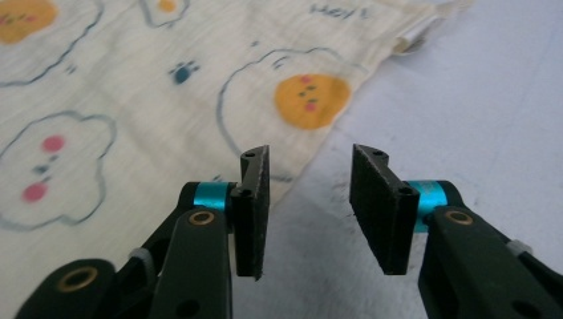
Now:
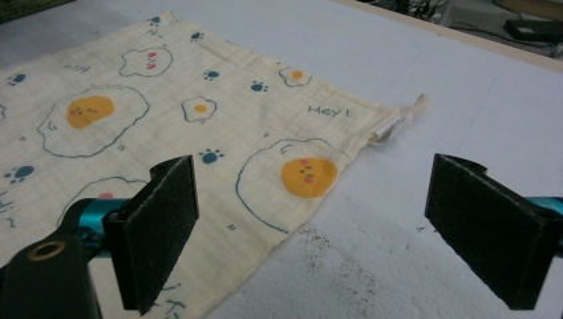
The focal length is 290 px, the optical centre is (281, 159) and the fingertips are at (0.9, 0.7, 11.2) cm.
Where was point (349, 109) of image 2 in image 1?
[366, 8]
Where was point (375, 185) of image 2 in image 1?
[402, 110]
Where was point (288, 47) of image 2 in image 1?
out of view
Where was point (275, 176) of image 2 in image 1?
[267, 100]
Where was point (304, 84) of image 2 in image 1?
out of view
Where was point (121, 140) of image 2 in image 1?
[69, 58]
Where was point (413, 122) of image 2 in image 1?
[456, 23]
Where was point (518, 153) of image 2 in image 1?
out of view
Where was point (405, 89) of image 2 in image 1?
out of view
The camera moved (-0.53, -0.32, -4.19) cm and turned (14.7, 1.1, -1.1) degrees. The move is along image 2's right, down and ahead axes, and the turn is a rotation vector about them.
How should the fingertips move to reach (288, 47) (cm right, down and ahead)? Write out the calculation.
Match in image 1: out of view, so can't triangulate
Depth ≈ 29.9 cm
Right of the camera = (x − centre x) × depth / focal length = (288 − 281) × 29.9 / 290 = 0.7 cm
Down from the camera = (y − centre y) × depth / focal length = (47 − 159) × 29.9 / 290 = -11.5 cm
Offset = (right, down, depth) − fingertips = (0.7, -11.5, 29.9) − (0.9, 0.7, 11.2) = (-0.2, -12.2, 18.7) cm
Would closing now pinch that exact spot? no
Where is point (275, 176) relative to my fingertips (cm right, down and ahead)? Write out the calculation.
Match in image 1: (267, 100)
Lens distortion: small
With the camera's turn undone = (267, 100) rotated by (-14.7, -1.1, 1.1) degrees = (262, 175)
Parallax in x = 262 − 275 = -13 px
Pixels from centre = 262 − 281 = -19 px
Depth = (focal length × move right − pixels from centre × move ahead) / parallax = (290 × (-0.53) − (-19) × (-4.19)) / (-13) = (-153.7 − 79.61) / (-13) = -233.31 / (-13) = 17.9 cm
Right of the camera = (x − centre x) × depth / focal length = (275 − 281) × 17.9 / 290 = -0.4 cm
Down from the camera = (y − centre y) × depth / focal length = (176 − 159) × 17.9 / 290 = 1.0 cm
Offset = (right, down, depth) − fingertips = (-0.4, 1.0, 17.9) − (0.9, 0.7, 11.2) = (-1.3, 0.3, 6.7) cm
Would closing now pinch that exact spot? no
